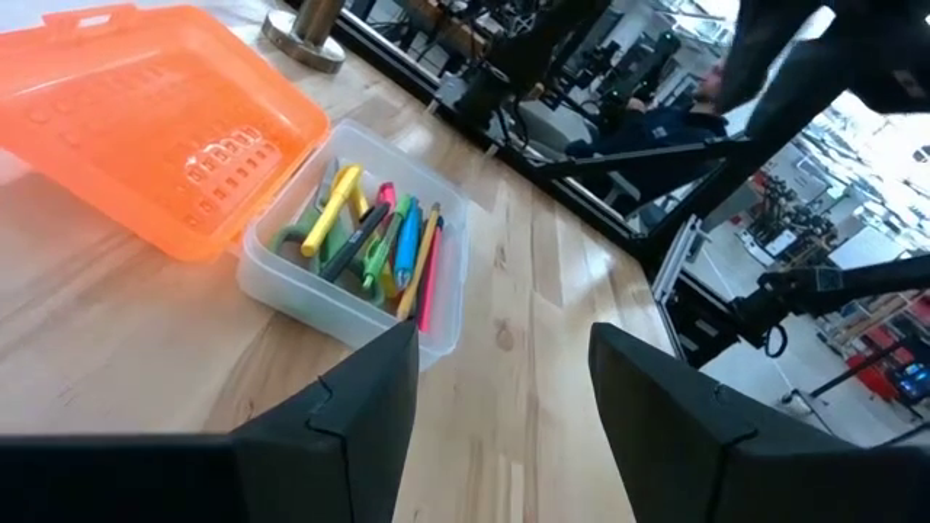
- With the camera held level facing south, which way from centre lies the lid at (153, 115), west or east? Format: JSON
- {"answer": "east"}
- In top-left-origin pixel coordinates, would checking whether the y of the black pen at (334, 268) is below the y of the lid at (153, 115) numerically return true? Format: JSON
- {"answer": "no"}
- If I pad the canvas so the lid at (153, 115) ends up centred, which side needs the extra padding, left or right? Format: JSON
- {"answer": "left"}
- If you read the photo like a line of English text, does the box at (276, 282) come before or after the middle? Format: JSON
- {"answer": "before"}
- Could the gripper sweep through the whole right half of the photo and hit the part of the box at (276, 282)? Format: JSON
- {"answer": "no"}
